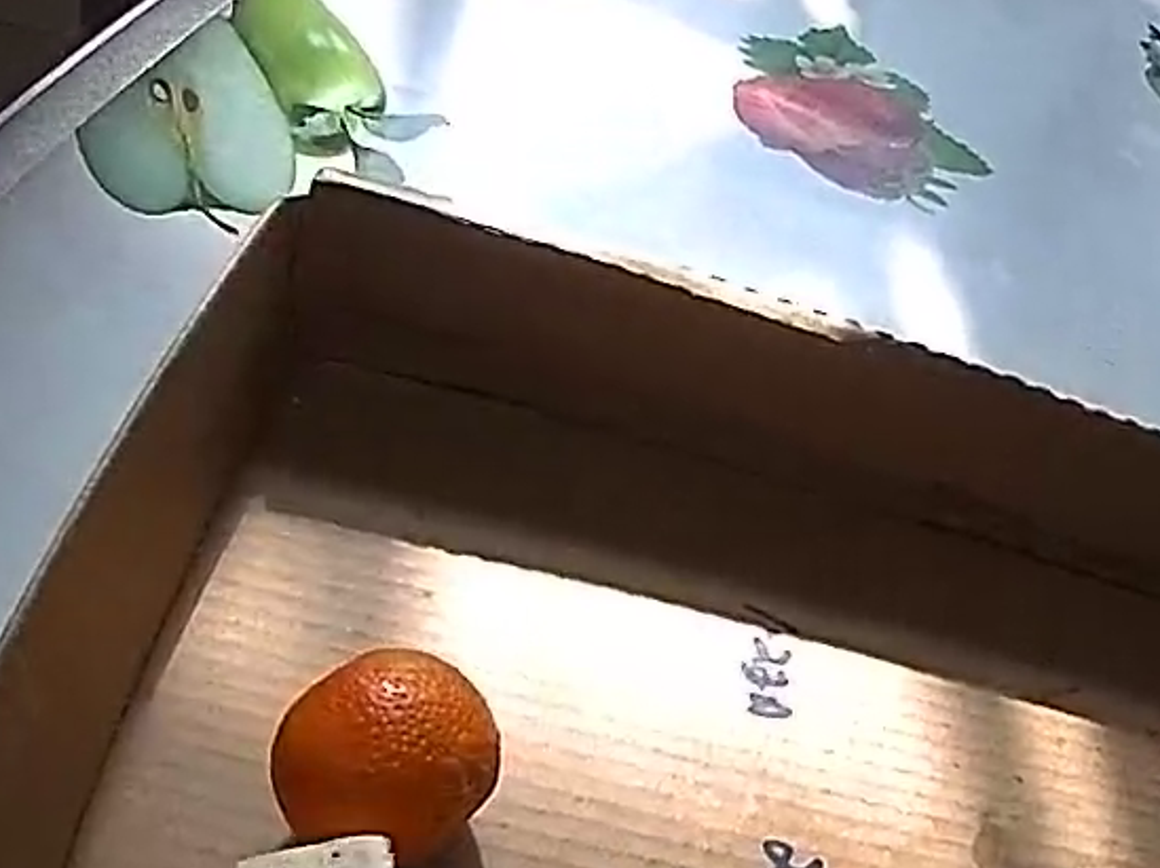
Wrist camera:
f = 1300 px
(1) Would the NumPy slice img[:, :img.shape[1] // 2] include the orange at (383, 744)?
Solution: Yes
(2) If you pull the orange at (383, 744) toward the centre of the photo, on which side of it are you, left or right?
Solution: Right
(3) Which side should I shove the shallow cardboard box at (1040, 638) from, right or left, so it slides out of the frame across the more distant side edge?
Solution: Right
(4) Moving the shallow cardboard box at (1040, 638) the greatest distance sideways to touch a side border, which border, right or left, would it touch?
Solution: Left
